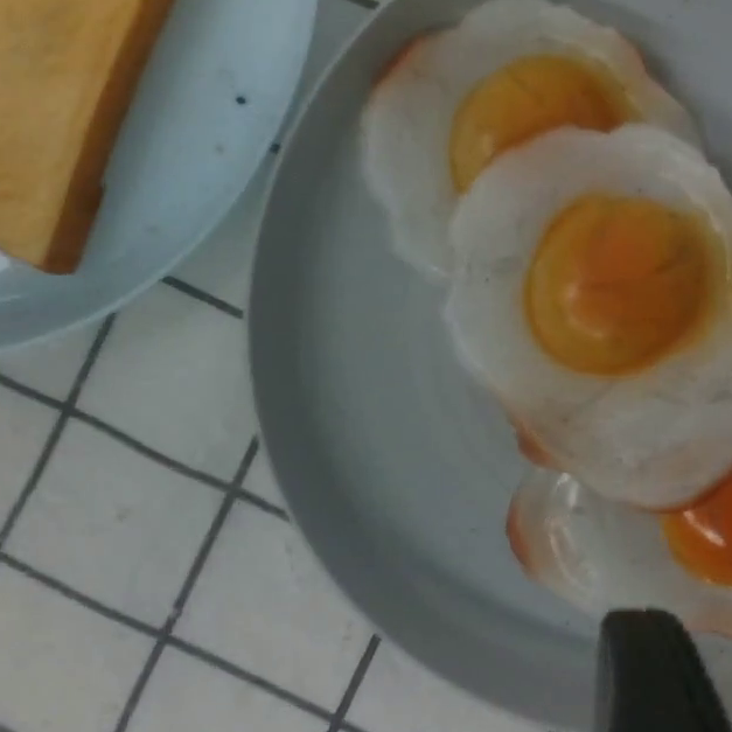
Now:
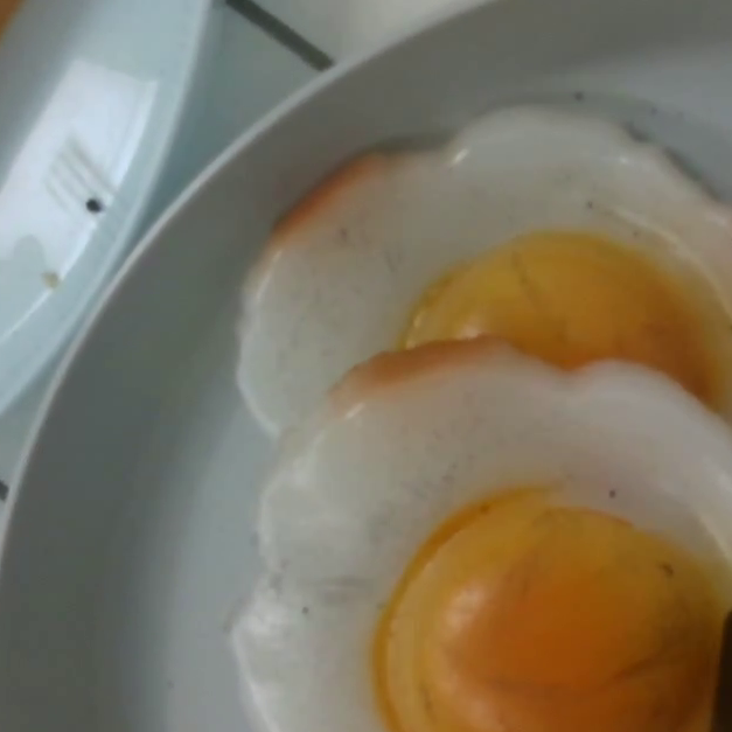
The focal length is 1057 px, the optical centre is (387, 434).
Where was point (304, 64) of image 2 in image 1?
[359, 6]
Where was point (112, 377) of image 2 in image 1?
[285, 185]
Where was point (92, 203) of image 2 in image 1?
[240, 99]
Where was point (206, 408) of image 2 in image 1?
[337, 199]
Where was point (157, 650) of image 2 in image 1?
[328, 358]
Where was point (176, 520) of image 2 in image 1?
[328, 273]
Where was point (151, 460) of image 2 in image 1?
[309, 238]
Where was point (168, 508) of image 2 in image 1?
[322, 267]
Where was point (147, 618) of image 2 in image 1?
[319, 338]
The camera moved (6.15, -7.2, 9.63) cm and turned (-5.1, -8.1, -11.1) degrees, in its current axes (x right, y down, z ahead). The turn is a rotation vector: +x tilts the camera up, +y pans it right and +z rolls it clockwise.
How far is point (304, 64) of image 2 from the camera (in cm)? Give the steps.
Same point in image 1: (359, 6)
Lens distortion: small
With the camera's turn undone = (359, 6) rotated by (5.1, 8.1, 11.1) degrees = (607, -96)
Parallax in x = 607 - 304 = 303 px
Pixels from centre = 607 - 387 = 220 px
Depth = (focal length * move right - pixels from centre * move ahead) / parallax = (1057 * 6.15 - 220 * 9.63) / 303 = (6500.55 - 2118.6) / 303 = 4381.95 / 303 = 14.5 cm
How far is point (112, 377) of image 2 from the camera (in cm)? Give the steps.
Same point in image 1: (285, 185)
Lens distortion: small
With the camera's turn undone = (285, 185) rotated by (5.1, 8.1, 11.1) degrees = (494, 83)
Parallax in x = 494 - 112 = 382 px
Pixels from centre = 494 - 387 = 107 px
Depth = (focal length * move right - pixels from centre * move ahead) / parallax = (1057 * 6.15 - 107 * 9.63) / 382 = (6500.55 - 1030.41) / 382 = 5470.14 / 382 = 14.3 cm
